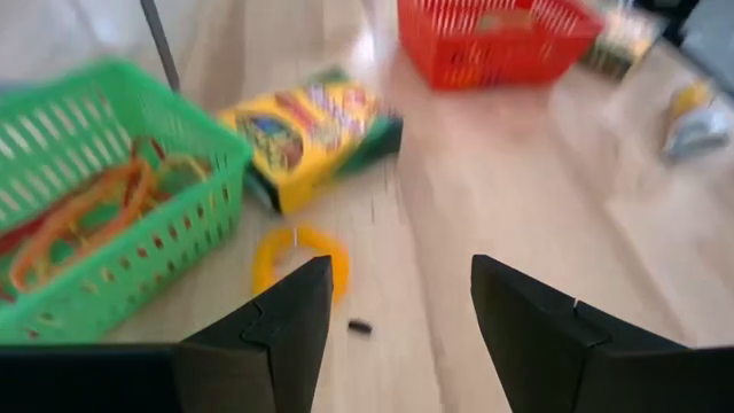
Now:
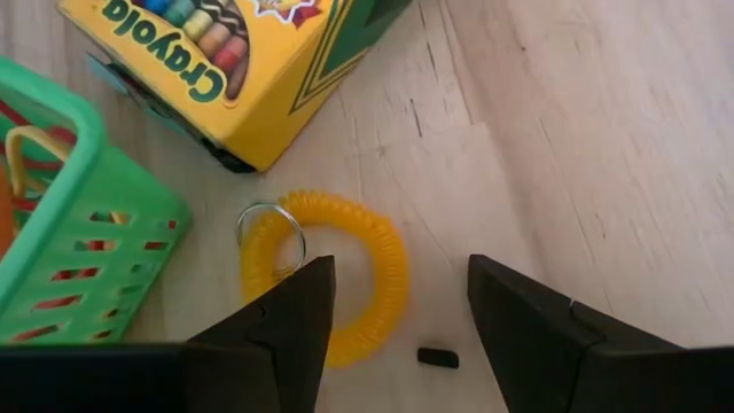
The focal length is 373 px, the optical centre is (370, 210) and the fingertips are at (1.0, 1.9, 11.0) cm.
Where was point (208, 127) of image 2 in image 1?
[275, 180]
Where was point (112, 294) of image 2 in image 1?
[179, 253]
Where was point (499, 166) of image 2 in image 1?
[411, 240]
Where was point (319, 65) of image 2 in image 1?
[333, 171]
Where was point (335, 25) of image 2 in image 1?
[346, 157]
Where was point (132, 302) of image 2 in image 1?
[181, 267]
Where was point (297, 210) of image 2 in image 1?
[298, 237]
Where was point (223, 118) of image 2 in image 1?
[283, 178]
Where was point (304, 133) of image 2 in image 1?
[312, 204]
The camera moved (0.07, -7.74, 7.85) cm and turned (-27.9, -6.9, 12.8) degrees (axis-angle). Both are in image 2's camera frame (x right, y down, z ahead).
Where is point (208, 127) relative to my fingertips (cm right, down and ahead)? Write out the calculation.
Match in image 1: (275, 180)
Lens distortion: small
Corrected for the turn = (275, 180) rotated by (27.9, 6.9, -12.8) degrees = (284, 0)
Shift in y = 0 − 127 = -127 px
Pixels from centre = 0 − 210 = -210 px
Depth = (focal length × move down − pixels from centre × move ahead) / shift = (373 × (-7.74) − (-210) × 7.85) / (-127) = (-2887.02 − (-1648.5)) / (-127) = -1238.52 / (-127) = 9.8 cm
Right of the camera = (x − centre x) × depth / focal length = (208 − 370) × 9.8 / 373 = -4.3 cm
Down from the camera = (y − centre y) × depth / focal length = (127 − 210) × 9.8 / 373 = -2.2 cm
Offset = (right, down, depth) − fingertips = (-4.3, -2.2, 9.8) − (1.0, 1.9, 11.0) = (-5.3, -4.1, -1.2) cm
Between the fingers? no
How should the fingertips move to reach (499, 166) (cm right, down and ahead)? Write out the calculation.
Match in image 1: (411, 240)
Lens distortion: small
Corrected for the turn = (411, 240) rotated by (27.9, 6.9, -12.8) degrees = (448, 32)
Shift in y = 32 − 166 = -134 px
Pixels from centre = 32 − 210 = -178 px
Depth = (focal length × move down − pixels from centre × move ahead) / shift = (373 × (-7.74) − (-178) × 7.85) / (-134) = (-2887.02 − (-1397.3)) / (-134) = -1489.72 / (-134) = 11.1 cm
Right of the camera = (x − centre x) × depth / focal length = (499 − 370) × 11.1 / 373 = 3.8 cm
Down from the camera = (y − centre y) × depth / focal length = (166 − 210) × 11.1 / 373 = -1.3 cm
Offset = (right, down, depth) − fingertips = (3.8, -1.3, 11.1) − (1.0, 1.9, 11.0) = (2.8, -3.2, 0.1) cm
Between the fingers? no
